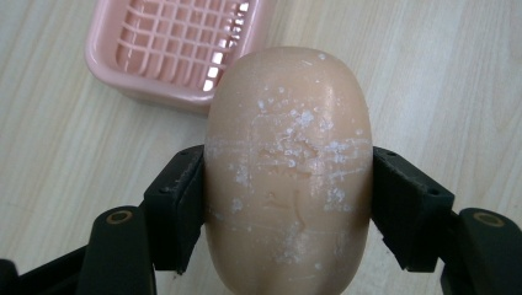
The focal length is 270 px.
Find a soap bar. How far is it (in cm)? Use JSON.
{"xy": [289, 161], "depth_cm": 7.3}
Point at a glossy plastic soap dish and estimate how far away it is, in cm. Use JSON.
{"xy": [179, 55], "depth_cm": 14.4}
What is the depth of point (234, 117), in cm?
7.8
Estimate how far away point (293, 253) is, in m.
0.073
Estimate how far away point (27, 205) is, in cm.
16.3
